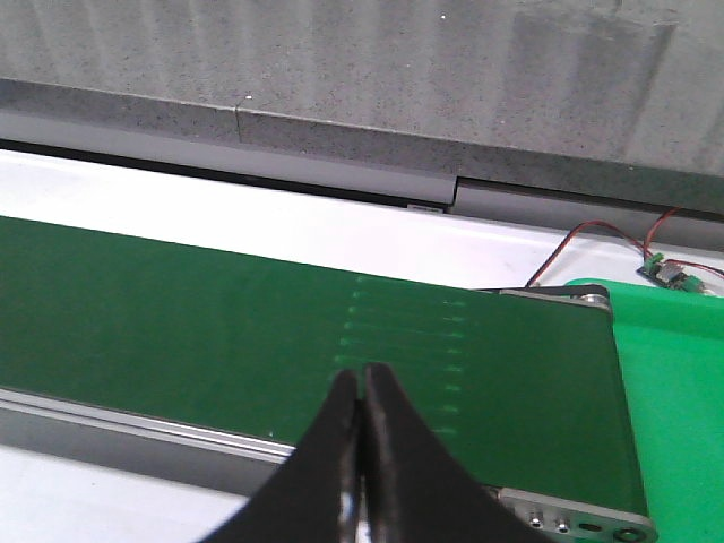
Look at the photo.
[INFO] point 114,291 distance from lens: 0.395 metres
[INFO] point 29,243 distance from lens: 0.429 metres
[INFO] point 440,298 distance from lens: 0.403 metres
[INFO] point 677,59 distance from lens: 0.712 metres
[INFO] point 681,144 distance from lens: 0.539 metres
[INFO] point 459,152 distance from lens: 0.534 metres
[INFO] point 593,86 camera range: 0.635 metres
